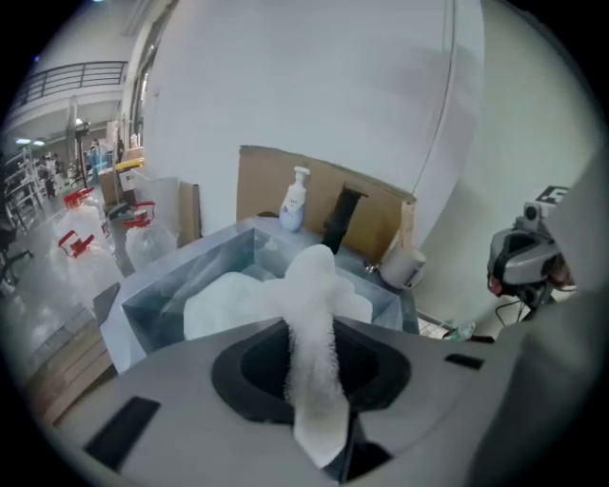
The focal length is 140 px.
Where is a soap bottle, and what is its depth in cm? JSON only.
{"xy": [295, 202], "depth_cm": 36.1}
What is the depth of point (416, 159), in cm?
29.0
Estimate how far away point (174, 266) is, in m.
0.210
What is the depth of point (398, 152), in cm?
30.4
